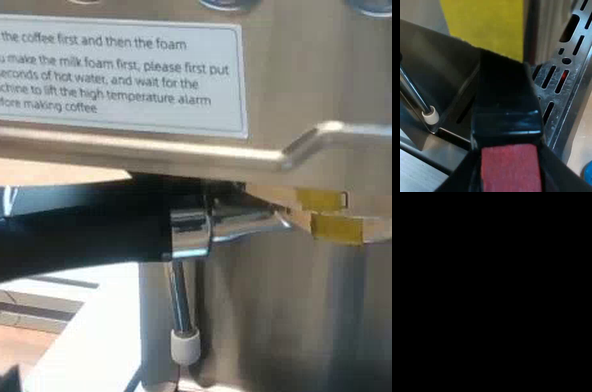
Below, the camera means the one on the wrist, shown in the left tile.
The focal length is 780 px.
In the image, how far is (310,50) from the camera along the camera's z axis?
15.6cm

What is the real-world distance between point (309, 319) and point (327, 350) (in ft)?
0.06

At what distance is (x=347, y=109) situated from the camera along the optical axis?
0.522ft

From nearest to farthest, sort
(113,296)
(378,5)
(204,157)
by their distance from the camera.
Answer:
(378,5)
(204,157)
(113,296)

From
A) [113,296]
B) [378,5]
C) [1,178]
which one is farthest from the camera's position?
[1,178]

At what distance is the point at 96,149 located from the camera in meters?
0.18

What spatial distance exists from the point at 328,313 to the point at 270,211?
0.11 metres

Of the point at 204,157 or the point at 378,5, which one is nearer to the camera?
the point at 378,5

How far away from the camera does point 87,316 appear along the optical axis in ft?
1.40

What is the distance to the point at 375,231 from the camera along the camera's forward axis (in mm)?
208

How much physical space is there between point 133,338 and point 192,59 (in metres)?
0.26

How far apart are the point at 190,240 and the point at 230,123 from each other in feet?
0.20

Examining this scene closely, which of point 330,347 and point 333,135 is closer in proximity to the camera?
point 333,135

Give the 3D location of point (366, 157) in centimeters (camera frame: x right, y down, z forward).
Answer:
(3.6, -0.8, 16.2)

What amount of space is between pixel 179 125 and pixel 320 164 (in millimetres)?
32

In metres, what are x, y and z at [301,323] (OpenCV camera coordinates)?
(0.044, 0.054, 0.327)

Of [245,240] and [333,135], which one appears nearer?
[333,135]

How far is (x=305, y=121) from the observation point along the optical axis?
0.16 metres

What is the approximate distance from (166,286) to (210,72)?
190 millimetres

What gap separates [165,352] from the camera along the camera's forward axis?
363 millimetres

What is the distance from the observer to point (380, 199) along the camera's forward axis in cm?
18.5

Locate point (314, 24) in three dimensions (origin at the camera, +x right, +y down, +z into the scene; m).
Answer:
(0.023, -0.033, 0.153)

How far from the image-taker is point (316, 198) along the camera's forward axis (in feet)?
0.62
